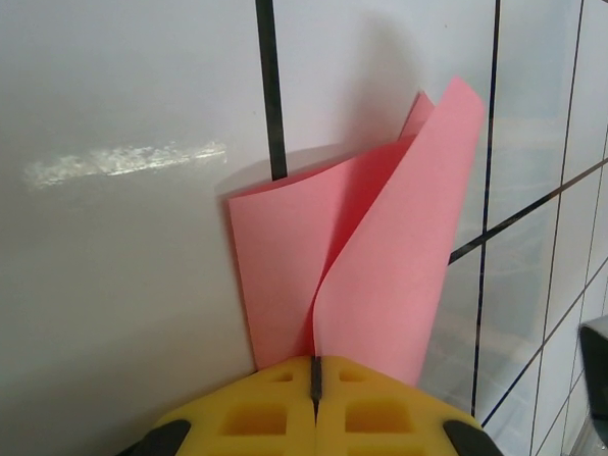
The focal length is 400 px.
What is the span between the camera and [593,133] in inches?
9.89

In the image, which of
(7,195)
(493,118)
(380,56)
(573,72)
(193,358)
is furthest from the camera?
(573,72)

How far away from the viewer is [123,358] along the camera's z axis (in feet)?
0.213

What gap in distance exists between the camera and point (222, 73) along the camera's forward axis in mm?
68

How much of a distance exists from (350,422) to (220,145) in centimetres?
5.3

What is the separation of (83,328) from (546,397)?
1.050 ft

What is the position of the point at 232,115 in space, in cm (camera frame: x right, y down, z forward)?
(-1.3, -2.0, 7.1)

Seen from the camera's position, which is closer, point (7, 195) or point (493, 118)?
point (7, 195)

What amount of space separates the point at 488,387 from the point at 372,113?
0.514 ft

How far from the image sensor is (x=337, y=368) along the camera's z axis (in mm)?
82

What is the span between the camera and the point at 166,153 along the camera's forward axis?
0.210ft

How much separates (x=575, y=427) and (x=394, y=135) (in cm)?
44.3

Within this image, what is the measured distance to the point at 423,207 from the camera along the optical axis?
0.103m

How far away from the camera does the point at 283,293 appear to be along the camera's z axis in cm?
8.3

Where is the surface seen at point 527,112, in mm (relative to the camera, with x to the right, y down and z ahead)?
(95, -49, 167)

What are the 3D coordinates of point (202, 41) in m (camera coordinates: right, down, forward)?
(-0.016, -0.030, 0.065)

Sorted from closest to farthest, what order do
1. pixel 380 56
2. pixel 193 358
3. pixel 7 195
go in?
pixel 7 195 → pixel 193 358 → pixel 380 56

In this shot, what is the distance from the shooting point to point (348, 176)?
0.293 feet

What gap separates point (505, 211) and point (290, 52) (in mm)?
129

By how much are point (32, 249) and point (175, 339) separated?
28mm

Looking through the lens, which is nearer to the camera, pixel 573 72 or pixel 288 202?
pixel 288 202

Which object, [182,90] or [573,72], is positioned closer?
[182,90]

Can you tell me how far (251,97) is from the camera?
0.240ft
